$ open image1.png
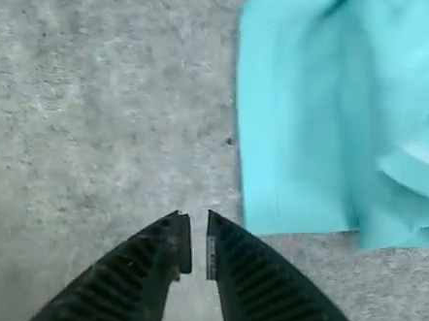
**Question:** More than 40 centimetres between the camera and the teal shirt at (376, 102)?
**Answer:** No.

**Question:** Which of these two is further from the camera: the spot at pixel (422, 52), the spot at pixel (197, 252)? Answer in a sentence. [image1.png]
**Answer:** The spot at pixel (197, 252) is farther.

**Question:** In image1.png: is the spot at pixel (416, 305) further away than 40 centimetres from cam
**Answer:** No.

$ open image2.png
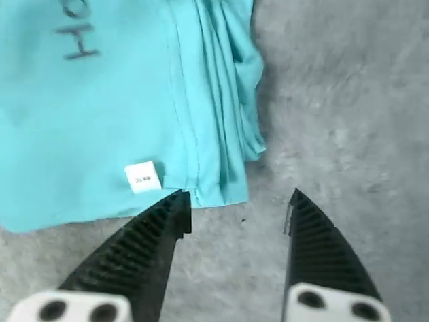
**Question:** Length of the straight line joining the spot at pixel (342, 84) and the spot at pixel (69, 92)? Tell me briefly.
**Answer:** About 15.0 centimetres, straight-line.

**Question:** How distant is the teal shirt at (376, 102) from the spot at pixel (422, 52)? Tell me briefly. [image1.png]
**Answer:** Close to 2.5 centimetres.

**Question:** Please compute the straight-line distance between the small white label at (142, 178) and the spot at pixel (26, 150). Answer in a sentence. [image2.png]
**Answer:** I'd say 6.6 centimetres.

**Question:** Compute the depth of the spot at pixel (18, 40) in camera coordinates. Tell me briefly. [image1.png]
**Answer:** About 16.3 centimetres from the camera.

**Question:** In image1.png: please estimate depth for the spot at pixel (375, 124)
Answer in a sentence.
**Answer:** It's about 18.2 centimetres away.

